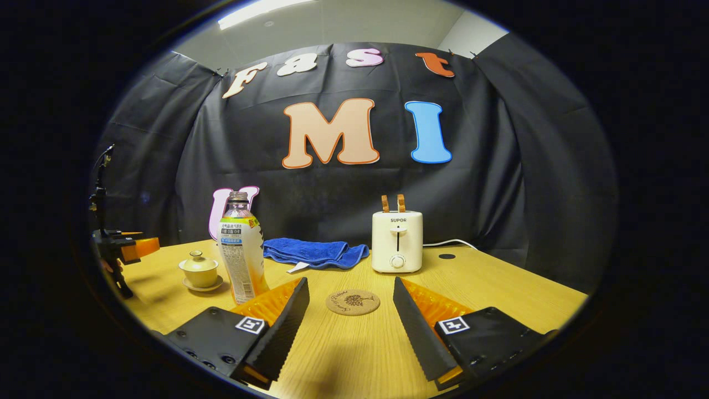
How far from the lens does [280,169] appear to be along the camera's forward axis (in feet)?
2.33

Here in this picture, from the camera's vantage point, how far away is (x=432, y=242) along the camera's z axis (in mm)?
657

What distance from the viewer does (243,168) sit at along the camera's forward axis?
738 millimetres

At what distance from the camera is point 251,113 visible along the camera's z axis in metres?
0.70

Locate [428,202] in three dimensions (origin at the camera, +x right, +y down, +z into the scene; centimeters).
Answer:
(28.2, -0.8, 64.3)

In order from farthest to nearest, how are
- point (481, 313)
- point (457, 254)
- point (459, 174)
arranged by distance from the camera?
1. point (459, 174)
2. point (457, 254)
3. point (481, 313)

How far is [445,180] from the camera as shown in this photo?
62.6 centimetres

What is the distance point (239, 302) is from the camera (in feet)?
0.63

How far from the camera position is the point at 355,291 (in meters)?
0.33

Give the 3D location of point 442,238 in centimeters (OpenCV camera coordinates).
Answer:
(35.2, 15.5, 64.7)

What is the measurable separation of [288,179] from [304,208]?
0.15 meters

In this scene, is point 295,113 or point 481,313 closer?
point 481,313

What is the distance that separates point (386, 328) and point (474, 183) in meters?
0.66

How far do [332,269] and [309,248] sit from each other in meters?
0.14

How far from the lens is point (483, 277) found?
316 millimetres

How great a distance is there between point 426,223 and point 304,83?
91.0cm

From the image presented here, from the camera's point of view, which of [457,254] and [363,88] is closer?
[457,254]
